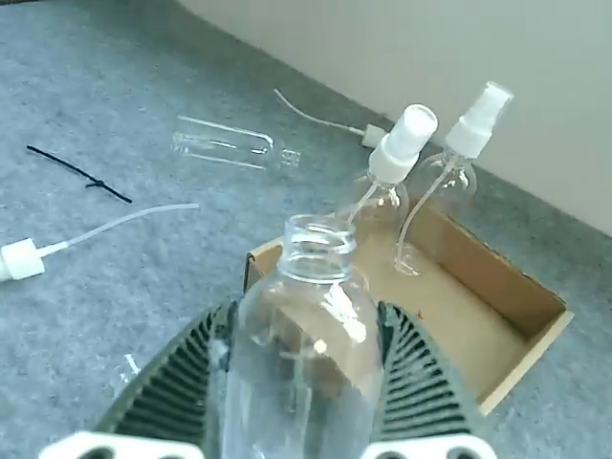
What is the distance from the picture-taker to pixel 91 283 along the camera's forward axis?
0.276m

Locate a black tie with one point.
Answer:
(81, 173)

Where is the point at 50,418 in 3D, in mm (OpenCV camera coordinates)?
(-134, 94, 216)

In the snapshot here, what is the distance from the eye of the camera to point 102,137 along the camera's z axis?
38.6cm

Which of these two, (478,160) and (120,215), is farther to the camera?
(478,160)

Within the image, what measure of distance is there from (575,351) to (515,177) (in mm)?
206

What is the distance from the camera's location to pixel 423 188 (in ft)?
0.975

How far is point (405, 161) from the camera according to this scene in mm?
220

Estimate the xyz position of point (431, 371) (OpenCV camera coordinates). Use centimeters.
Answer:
(2.5, 3.0, 9.3)

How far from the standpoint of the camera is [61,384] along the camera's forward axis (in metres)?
0.229

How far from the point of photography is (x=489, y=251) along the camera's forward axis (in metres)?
0.311

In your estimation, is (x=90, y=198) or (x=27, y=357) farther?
(x=90, y=198)

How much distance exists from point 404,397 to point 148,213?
0.939ft

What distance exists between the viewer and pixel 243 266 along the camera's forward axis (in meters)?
0.309

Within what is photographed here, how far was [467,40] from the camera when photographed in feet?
1.393

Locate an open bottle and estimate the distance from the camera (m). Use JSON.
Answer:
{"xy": [300, 344], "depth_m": 0.103}

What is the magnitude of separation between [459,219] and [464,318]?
117mm

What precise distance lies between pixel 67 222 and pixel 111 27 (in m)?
0.352

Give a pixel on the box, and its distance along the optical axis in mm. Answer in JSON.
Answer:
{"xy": [524, 320], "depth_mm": 304}

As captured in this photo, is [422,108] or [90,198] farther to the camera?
[90,198]
